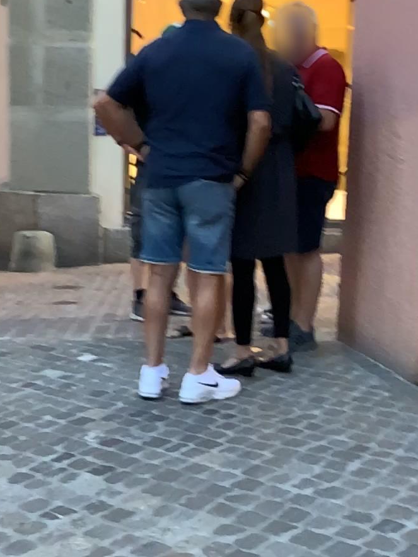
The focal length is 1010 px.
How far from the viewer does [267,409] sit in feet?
12.9

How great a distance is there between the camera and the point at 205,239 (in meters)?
4.42

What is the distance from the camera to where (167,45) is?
4106 mm

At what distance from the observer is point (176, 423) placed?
382 centimetres

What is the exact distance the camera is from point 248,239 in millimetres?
4547

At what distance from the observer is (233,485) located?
3197mm

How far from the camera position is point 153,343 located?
430 cm

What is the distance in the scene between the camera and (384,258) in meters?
4.70

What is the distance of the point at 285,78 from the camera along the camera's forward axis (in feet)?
15.2

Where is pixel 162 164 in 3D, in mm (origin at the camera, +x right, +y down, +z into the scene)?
(-186, -460, 4119)
